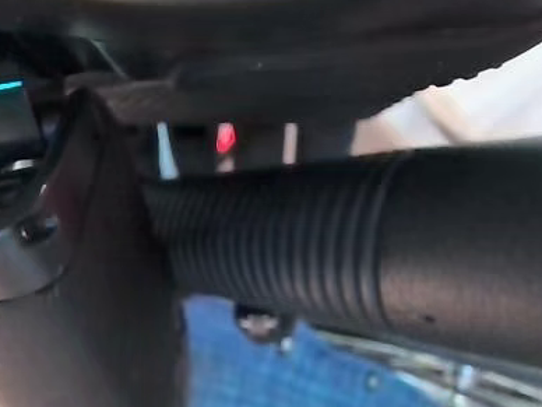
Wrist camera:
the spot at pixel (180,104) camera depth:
7 centimetres
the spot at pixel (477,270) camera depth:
7 centimetres
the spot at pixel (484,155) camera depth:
7 centimetres
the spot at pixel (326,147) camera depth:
14 centimetres
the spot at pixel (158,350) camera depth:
8 centimetres
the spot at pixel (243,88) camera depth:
7 centimetres
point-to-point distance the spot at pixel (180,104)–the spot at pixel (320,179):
3 centimetres
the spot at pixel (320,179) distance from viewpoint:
8 centimetres
